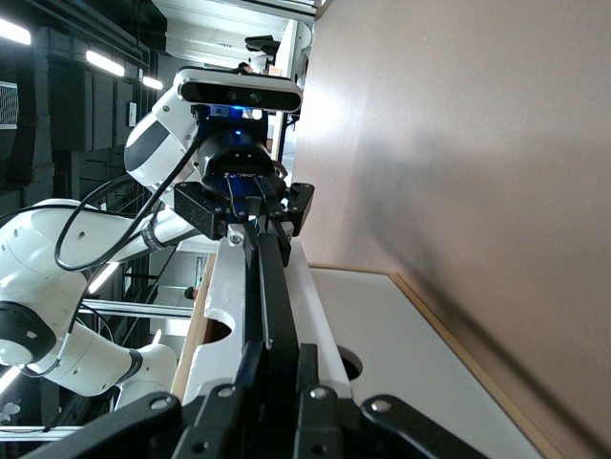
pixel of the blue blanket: Can't see any blue blanket
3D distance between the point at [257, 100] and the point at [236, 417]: 255 mm
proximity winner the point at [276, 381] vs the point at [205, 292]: The point at [276, 381]
